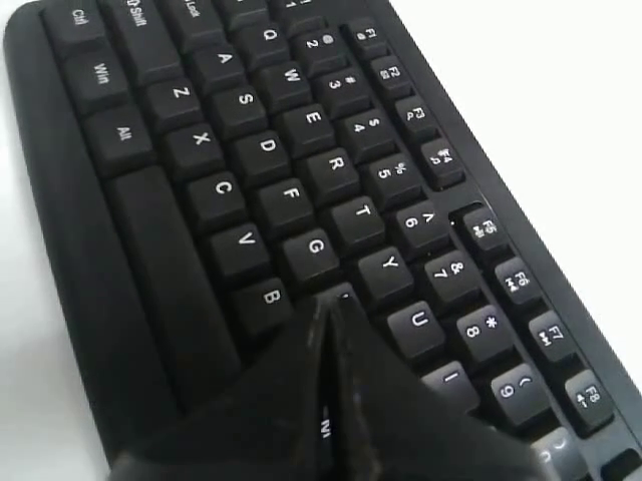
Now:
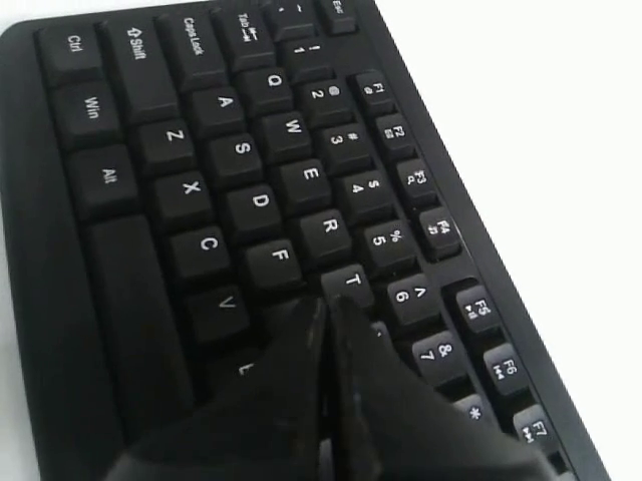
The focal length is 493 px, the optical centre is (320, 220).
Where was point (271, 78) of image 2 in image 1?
[266, 33]
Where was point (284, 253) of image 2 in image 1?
[295, 191]
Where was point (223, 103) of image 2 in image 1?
[223, 60]
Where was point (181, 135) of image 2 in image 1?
[186, 92]
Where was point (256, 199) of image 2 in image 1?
[263, 145]
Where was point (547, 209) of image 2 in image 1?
[547, 139]
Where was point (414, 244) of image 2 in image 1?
[418, 173]
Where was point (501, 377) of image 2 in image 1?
[513, 289]
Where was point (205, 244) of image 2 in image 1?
[220, 188]
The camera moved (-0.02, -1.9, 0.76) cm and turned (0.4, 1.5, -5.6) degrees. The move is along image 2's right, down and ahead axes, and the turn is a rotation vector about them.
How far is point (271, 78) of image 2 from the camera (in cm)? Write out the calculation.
Same point in image 1: (266, 33)
Lens distortion: small
Corrected for the turn = (266, 33) rotated by (-0.4, -1.5, 5.6) degrees = (271, 31)
Shift in y = 31 - 78 = -47 px
Pixels from centre = 31 - 220 = -189 px
Depth = (focal length * move down - pixels from centre * move ahead) / shift = (493 * (-1.9) - (-189) * 0.76) / (-47) = (-936.7 - (-143.64)) / (-47) = -793.06 / (-47) = 16.9 cm
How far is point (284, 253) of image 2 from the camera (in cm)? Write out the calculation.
Same point in image 1: (295, 191)
Lens distortion: small
Corrected for the turn = (295, 191) rotated by (-0.4, -1.5, 5.6) degrees = (285, 191)
Shift in y = 191 - 253 = -62 px
Pixels from centre = 191 - 220 = -29 px
Depth = (focal length * move down - pixels from centre * move ahead) / shift = (493 * (-1.9) - (-29) * 0.76) / (-62) = (-936.7 - (-22.04)) / (-62) = -914.66 / (-62) = 14.8 cm
